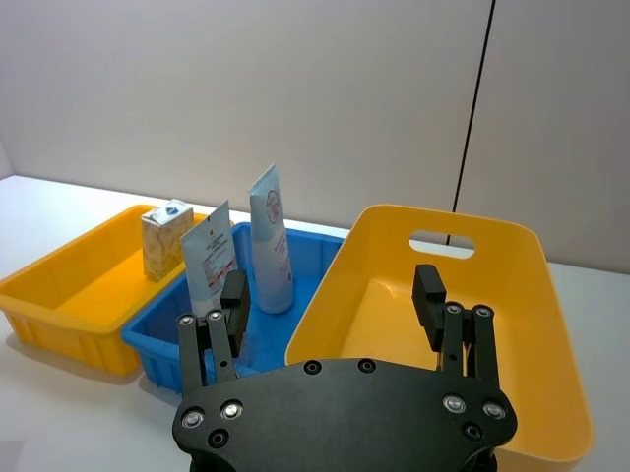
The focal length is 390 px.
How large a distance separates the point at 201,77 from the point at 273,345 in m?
0.45

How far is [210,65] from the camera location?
60.8cm

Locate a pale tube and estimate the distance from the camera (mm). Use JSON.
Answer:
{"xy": [271, 241], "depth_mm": 424}

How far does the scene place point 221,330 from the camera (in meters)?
0.15

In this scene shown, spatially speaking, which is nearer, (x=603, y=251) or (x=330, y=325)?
(x=330, y=325)

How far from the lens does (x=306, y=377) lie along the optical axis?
11.9cm

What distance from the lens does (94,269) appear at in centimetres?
52.1

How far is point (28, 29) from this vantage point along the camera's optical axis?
2.239 ft

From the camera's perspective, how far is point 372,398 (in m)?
0.11

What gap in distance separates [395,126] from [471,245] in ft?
0.75

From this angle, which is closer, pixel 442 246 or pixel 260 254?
pixel 260 254

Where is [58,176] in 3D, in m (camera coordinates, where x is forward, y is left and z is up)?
(0.851, 0.574, 0.129)

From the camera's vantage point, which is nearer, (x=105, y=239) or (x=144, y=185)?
(x=105, y=239)

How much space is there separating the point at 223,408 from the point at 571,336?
0.49 meters

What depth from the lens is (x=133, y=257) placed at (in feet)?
1.88

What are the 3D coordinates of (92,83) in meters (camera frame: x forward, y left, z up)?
(0.697, 0.409, 0.276)

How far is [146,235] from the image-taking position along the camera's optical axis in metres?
0.48

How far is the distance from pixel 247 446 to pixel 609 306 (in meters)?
0.58
